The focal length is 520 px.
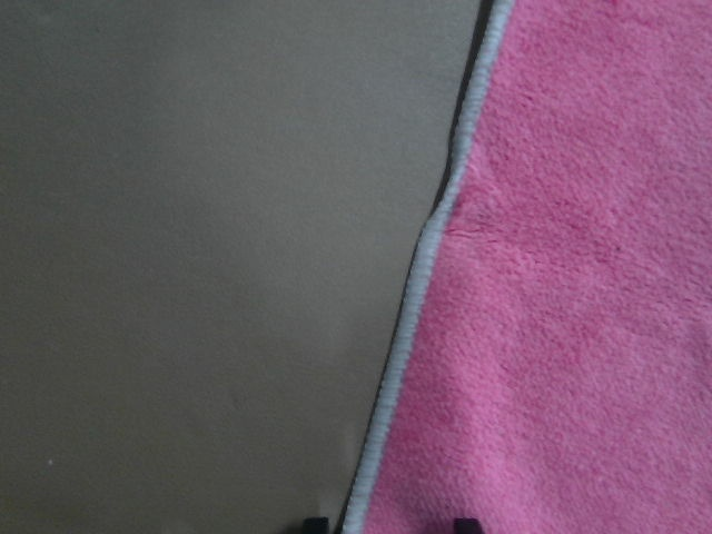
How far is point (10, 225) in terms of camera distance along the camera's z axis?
144 millimetres

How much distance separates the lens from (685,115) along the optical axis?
0.18 meters

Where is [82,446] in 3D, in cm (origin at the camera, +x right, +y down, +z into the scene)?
(-7.7, 5.0, 14.5)

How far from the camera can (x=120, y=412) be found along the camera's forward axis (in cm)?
14.7

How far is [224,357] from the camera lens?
0.15m

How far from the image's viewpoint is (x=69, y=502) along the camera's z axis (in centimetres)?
14.4

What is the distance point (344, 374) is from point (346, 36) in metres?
0.10

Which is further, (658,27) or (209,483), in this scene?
(658,27)

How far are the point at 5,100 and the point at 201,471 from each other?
11.9 centimetres

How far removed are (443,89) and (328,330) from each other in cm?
8.5

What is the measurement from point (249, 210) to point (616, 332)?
0.12 meters

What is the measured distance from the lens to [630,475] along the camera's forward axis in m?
0.17

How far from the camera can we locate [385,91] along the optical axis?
163 mm

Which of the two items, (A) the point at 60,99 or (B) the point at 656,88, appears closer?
(A) the point at 60,99

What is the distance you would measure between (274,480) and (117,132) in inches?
4.38

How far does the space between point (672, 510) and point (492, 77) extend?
154 mm

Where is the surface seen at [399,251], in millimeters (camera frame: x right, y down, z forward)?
(14, -6, 162)

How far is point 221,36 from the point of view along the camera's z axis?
6.10 inches

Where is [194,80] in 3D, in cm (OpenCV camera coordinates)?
(-4.8, -5.6, 15.3)

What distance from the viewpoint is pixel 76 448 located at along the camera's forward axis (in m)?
0.14
